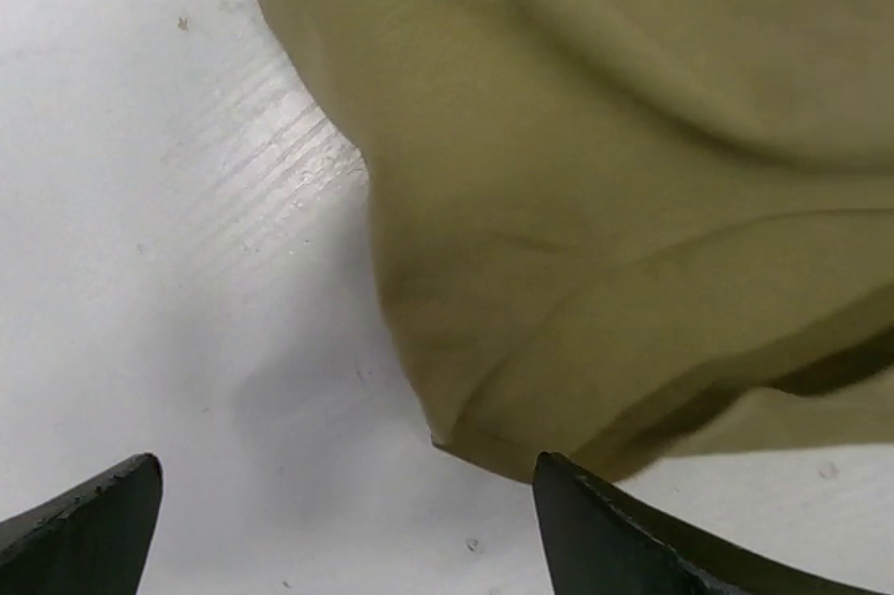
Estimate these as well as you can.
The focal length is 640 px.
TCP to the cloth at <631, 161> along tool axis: 1.7 inches
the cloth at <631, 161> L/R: right
